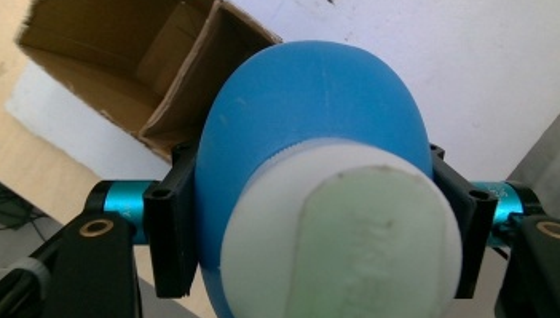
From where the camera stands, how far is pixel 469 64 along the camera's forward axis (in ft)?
1.156

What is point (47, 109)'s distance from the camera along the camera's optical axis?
0.386 m

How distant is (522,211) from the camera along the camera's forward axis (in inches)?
3.40

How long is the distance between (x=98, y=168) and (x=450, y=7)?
0.415 meters

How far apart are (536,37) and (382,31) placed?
15.2 centimetres

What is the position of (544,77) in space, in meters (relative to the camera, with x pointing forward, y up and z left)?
(0.350, 0.082, -0.266)

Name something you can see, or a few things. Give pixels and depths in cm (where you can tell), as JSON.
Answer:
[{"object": "box", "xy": [133, 51], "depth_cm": 34.6}, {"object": "bottle", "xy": [310, 162]}]

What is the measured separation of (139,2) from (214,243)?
0.961ft

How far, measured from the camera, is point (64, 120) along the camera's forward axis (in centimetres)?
38.6

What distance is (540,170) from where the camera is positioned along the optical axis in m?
0.470

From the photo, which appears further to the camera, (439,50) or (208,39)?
(439,50)

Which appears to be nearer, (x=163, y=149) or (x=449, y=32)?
(x=163, y=149)

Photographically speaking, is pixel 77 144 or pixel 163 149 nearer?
pixel 163 149

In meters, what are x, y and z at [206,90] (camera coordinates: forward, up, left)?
(0.265, 0.053, 0.057)

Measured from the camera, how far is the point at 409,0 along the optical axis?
1.140ft

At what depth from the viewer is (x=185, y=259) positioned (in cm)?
8.6

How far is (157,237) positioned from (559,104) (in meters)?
0.420

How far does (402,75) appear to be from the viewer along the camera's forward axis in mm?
358
